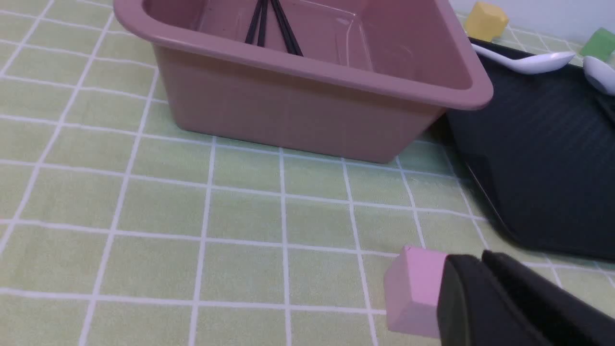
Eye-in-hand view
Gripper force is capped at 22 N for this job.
Query: What is the Euclidean distance between the pink block at (415, 292) and the spot at (373, 108), in centimetres?
Result: About 11.4 cm.
Query: From the viewpoint of this shot, is the spot at (339, 122) under 50 cm away?
Result: Yes.
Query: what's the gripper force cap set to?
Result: The gripper force cap is 22 N.
Query: Can you tell how far the spot at (285, 18) is from the camera, in centimetres?
Result: Estimated at 43.8 cm.
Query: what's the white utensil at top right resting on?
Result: It's resting on the flat black item at the right.
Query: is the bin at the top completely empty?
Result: No, there are thin dark sticks in it.
Query: Estimate the camera's range to the pink block at (415, 292). In centimetres, please.
Result: About 21.6 cm.
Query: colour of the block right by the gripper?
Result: The block by the gripper is pink.
